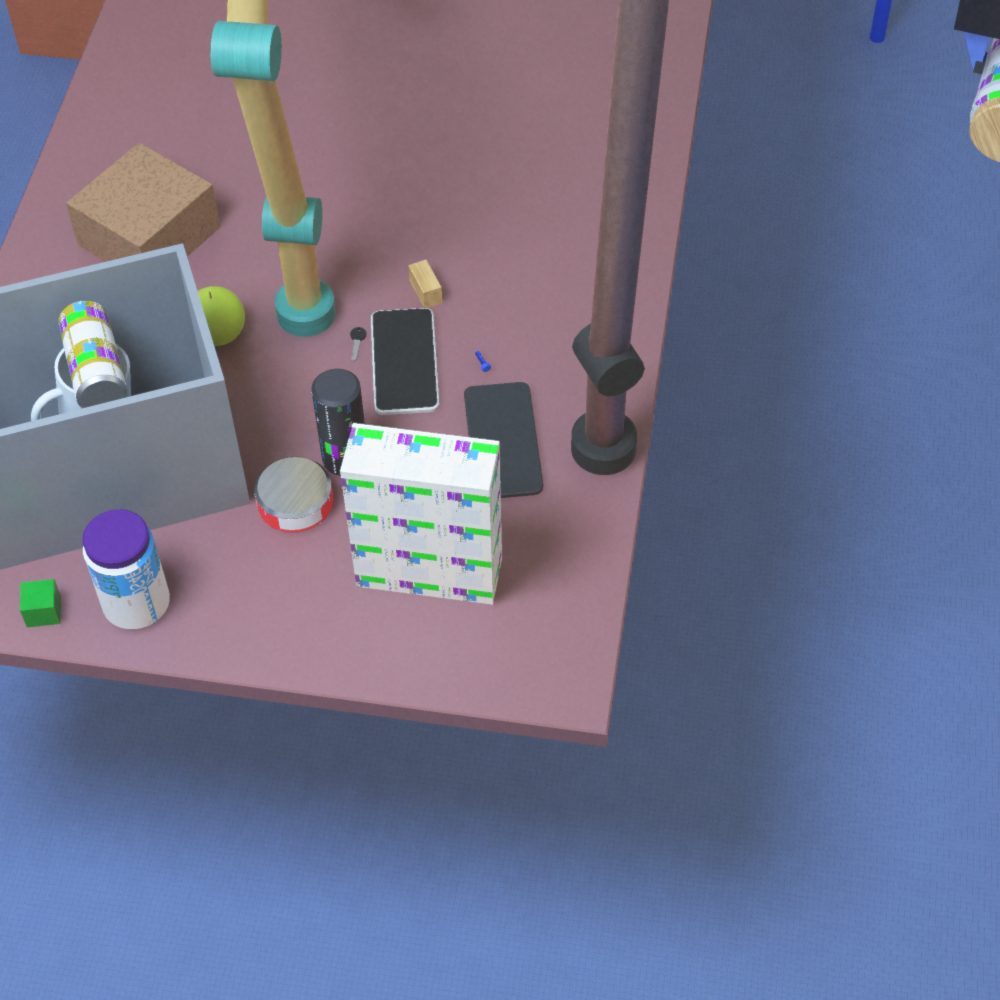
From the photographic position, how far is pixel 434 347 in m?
2.243

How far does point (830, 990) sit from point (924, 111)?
1664 mm

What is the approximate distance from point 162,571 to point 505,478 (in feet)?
1.298

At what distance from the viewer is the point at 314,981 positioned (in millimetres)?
2481

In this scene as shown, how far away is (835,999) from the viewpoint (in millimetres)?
2458

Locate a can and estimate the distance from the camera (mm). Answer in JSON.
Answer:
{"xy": [91, 354], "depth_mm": 1975}

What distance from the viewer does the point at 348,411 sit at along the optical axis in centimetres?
205.1

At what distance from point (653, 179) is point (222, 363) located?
1.969ft

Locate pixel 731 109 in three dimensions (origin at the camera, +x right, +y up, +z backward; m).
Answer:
(0.416, 0.702, -3.414)

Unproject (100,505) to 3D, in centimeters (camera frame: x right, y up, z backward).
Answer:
(-43.0, -0.6, -204.5)

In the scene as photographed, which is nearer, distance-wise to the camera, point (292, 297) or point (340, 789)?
point (292, 297)

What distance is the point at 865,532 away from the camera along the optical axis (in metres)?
2.879

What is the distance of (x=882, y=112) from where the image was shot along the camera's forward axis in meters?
3.404

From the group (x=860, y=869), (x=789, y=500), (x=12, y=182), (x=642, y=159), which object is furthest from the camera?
(x=12, y=182)

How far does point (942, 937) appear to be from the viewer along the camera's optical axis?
2.504 metres

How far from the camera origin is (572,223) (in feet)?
7.764

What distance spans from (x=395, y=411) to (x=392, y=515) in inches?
11.06
